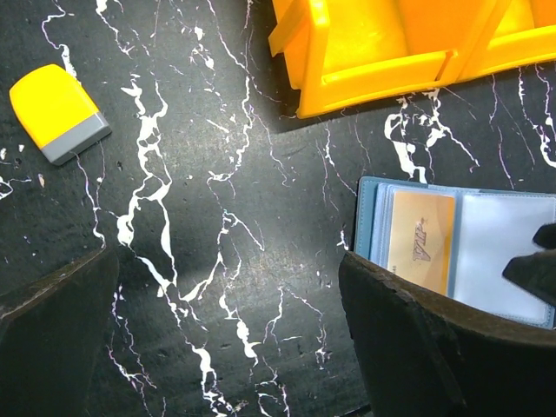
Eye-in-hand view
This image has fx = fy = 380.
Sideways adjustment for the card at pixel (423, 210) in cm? Close to 14.8 centimetres right.
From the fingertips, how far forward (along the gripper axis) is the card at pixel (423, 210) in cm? That'd be 10.0 centimetres.
